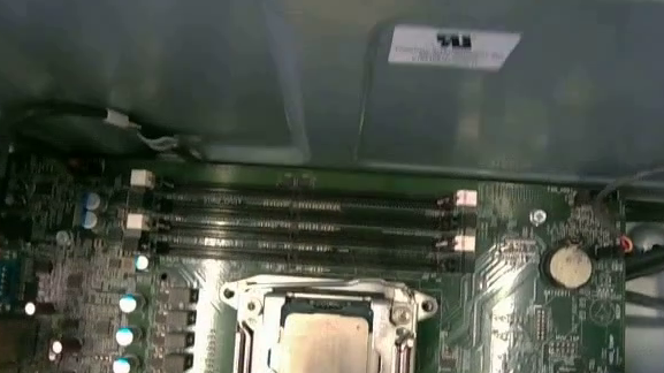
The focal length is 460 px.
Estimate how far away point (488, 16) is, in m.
0.099
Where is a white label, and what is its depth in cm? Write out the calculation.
Location: (481, 50)
Edges: (391, 43), (510, 52)
Span in the image = √((510 - 391)² + (52 - 43)²) = 119 px
Real span ≈ 2.9 cm
Distance from the camera = focal length × real span / span in the image = 460 × 2.9 / 119 = 11.2 cm
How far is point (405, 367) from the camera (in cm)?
20.7
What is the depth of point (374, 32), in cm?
10.9
